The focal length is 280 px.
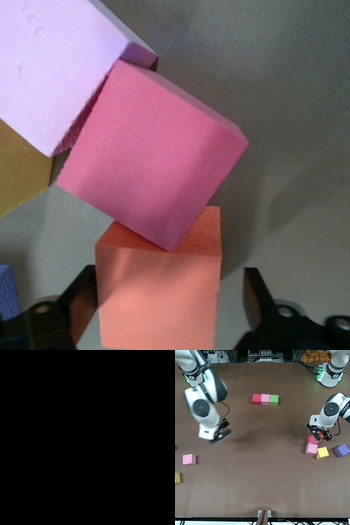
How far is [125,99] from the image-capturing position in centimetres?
11.0

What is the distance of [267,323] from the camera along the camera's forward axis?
9.9cm

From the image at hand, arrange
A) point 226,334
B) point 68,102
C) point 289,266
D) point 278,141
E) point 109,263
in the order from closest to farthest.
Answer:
point 68,102 → point 109,263 → point 278,141 → point 289,266 → point 226,334

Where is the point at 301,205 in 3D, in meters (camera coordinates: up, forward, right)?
(-0.019, 0.174, 0.080)

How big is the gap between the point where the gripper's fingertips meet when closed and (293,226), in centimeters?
8.6

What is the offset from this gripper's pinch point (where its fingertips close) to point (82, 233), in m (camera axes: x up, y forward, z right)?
(0.022, 0.039, -0.063)

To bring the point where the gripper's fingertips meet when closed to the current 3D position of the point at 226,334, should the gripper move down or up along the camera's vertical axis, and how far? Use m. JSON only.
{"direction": "down", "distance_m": 0.058}

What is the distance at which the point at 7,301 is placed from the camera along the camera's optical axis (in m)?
0.218

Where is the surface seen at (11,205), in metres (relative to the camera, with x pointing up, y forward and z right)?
(-0.016, 0.156, -0.088)

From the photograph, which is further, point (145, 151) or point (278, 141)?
point (278, 141)

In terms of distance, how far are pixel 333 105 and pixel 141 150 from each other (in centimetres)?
11.3

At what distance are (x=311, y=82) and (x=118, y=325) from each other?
166mm

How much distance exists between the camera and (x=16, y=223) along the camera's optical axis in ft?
0.682

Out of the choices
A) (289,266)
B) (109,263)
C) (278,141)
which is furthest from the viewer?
(289,266)

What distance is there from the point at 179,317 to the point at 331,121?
0.135 meters

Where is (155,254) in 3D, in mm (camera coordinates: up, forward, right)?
(-36, 129, -9)

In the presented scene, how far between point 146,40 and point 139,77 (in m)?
0.064

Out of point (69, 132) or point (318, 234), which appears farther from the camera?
point (318, 234)

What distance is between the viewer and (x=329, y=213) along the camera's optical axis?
173mm

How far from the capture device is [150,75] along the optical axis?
11.7cm

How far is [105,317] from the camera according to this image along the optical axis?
0.471ft

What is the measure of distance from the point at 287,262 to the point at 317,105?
0.104 metres

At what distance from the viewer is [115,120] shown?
113 mm

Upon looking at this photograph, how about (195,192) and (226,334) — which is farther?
(226,334)

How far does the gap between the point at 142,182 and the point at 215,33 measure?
0.306ft

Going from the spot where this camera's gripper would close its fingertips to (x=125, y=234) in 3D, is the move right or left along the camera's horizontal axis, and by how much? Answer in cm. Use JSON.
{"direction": "left", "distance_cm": 2.3}

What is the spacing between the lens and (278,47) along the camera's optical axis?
0.492 ft
